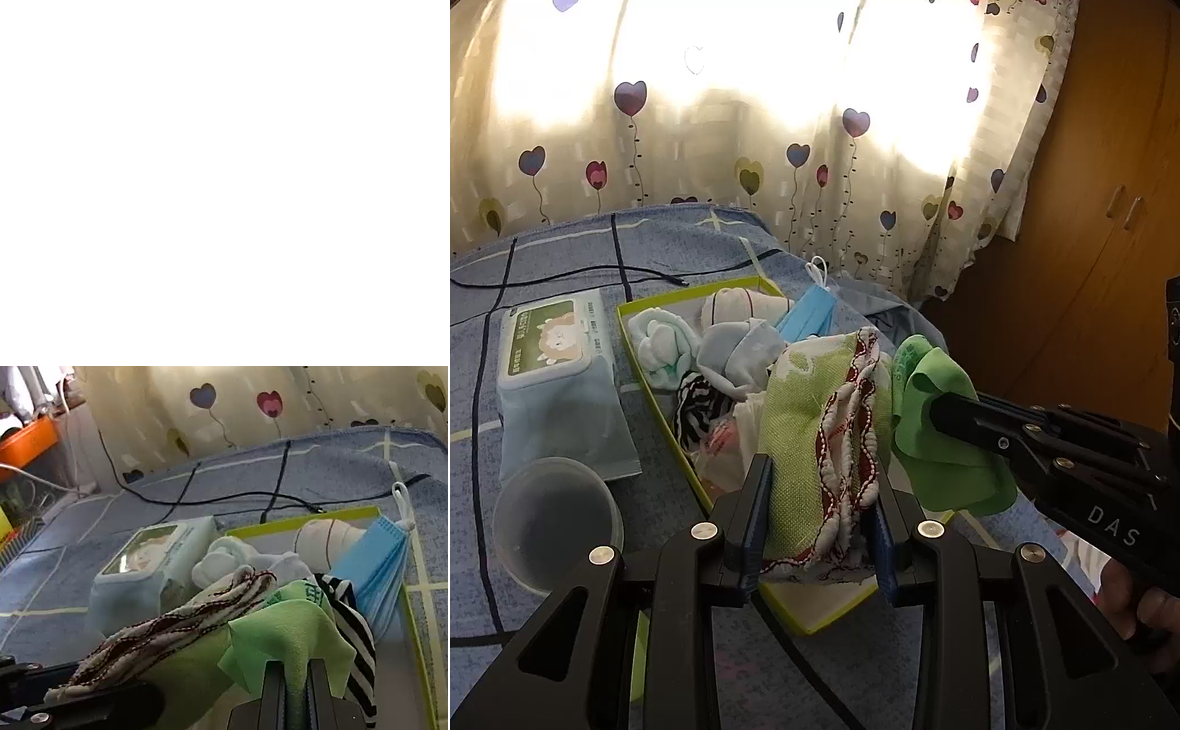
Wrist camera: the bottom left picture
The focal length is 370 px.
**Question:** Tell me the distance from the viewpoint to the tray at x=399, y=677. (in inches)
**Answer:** 8.2 inches or so.

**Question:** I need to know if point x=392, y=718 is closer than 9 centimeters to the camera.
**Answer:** no

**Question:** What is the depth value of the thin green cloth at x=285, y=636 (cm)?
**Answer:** Roughly 11.0 centimeters.

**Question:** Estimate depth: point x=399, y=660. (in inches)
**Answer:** I'd estimate 8.6 inches.

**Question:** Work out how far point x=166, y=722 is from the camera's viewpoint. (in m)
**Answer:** It's 0.138 meters away.

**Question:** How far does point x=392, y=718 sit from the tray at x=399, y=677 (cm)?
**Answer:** Close to 3.1 centimeters.

